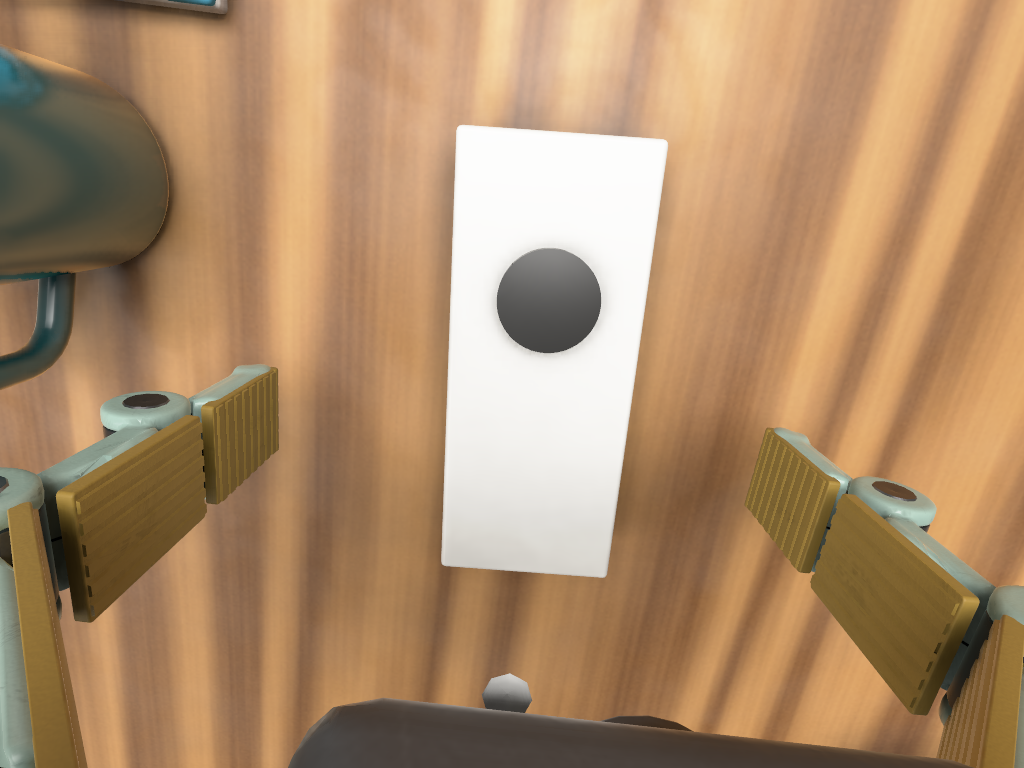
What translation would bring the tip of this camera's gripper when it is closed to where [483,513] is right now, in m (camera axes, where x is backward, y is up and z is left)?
(-0.018, -0.033, 0.014)

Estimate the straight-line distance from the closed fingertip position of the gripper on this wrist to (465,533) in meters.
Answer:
0.051

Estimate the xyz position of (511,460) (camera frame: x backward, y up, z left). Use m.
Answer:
(-0.215, -0.030, 0.000)

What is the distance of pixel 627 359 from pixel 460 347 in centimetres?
6.1

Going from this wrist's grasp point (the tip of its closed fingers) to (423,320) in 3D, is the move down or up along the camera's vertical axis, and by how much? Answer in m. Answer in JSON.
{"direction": "up", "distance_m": 0.046}

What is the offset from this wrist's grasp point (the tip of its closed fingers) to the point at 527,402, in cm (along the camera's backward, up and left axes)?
(-0.3, 1.3, -0.3)

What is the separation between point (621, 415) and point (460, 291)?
2.98 inches

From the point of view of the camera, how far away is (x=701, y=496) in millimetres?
251

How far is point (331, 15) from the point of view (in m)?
0.197

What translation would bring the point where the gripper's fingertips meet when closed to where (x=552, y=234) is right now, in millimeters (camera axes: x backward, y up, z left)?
(15, 71, -11)

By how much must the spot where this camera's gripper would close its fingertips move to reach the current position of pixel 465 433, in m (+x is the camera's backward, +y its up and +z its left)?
(-0.008, 0.001, 0.020)

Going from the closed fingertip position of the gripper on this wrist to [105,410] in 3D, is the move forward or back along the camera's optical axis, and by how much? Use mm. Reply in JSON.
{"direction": "back", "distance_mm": 59}

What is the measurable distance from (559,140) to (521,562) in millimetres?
162

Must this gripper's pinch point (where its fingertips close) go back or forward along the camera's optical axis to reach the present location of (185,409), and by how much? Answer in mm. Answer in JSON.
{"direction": "back", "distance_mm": 50}

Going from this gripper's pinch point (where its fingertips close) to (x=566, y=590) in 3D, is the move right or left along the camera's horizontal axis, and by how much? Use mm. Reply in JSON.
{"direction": "right", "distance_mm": 24}

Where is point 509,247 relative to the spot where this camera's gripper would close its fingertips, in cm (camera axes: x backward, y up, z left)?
(1.4, 6.7, 0.3)

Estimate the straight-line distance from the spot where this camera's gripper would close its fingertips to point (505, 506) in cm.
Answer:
3.4

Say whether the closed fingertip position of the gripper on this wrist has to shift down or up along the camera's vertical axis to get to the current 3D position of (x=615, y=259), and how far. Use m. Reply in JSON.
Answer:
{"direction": "up", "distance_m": 0.063}

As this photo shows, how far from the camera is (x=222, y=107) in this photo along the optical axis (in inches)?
8.16

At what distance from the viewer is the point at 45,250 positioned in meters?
0.168
